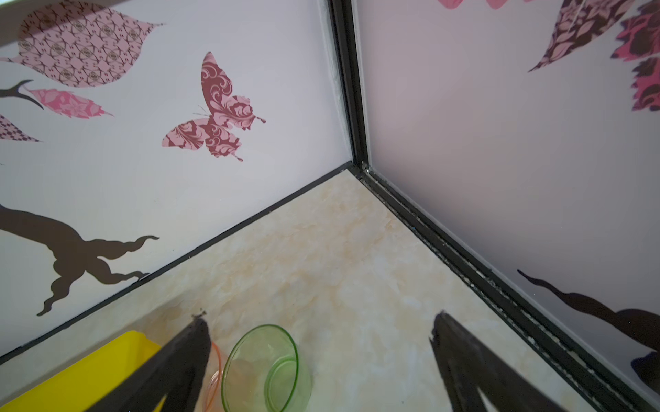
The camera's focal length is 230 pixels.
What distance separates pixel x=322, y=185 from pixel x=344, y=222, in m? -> 0.123m.
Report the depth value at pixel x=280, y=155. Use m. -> 0.525m.
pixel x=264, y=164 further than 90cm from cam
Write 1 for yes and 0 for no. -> 0
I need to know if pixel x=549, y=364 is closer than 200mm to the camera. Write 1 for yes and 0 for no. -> 0
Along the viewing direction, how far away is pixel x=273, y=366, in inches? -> 12.1in.
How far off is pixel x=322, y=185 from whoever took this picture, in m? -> 0.543m.
